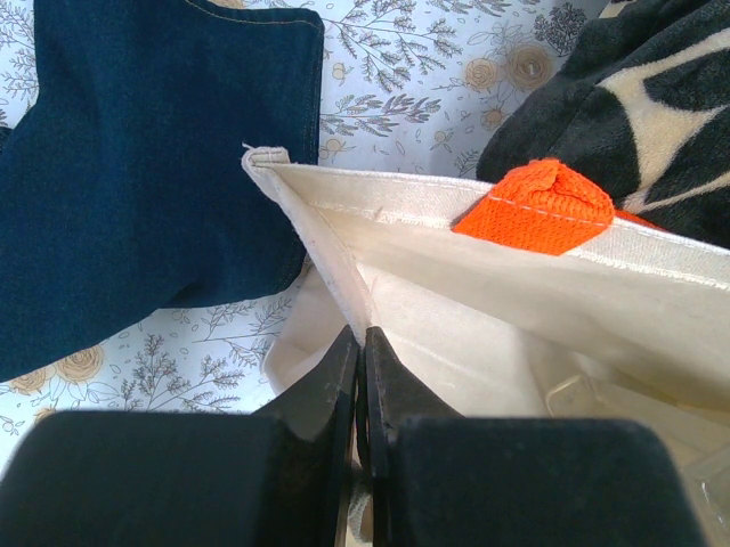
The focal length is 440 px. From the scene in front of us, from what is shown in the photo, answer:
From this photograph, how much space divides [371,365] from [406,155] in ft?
0.952

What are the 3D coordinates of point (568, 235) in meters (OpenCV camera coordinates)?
(0.063, -0.014, 0.138)

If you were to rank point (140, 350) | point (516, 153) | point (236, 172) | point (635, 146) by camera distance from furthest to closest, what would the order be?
point (140, 350) > point (236, 172) > point (516, 153) > point (635, 146)

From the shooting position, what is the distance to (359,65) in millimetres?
367

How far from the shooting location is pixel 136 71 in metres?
0.275

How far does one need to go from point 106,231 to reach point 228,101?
12.3cm

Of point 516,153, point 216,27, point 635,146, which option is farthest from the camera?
point 216,27

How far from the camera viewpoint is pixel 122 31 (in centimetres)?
27.5

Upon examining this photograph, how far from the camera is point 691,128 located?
21.2 cm

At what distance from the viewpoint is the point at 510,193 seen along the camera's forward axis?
0.127 m

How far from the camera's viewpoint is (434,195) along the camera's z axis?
0.138 metres

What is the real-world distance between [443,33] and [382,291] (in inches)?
8.81

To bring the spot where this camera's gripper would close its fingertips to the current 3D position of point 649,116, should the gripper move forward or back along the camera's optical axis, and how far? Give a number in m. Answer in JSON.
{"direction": "forward", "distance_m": 0.075}

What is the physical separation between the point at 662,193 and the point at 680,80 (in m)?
0.055

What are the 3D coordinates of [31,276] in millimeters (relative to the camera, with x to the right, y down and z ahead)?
(-213, -3, 277)

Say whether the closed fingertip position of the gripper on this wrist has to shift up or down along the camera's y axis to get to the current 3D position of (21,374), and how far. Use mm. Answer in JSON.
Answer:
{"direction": "down", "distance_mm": 46}

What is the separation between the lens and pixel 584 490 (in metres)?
0.031

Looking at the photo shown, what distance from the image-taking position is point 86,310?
0.933ft

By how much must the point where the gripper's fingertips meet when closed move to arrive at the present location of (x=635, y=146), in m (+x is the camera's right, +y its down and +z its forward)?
(0.142, -0.088, 0.077)

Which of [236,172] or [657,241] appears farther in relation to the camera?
[236,172]

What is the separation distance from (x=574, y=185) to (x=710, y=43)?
0.162m

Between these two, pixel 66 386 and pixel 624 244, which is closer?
pixel 624 244

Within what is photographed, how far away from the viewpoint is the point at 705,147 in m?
0.209

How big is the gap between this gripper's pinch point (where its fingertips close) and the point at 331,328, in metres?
0.215

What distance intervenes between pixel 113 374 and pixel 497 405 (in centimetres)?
31.1

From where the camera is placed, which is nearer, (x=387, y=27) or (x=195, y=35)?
(x=195, y=35)

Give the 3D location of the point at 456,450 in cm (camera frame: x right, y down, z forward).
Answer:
(0.7, 1.3, 3.3)
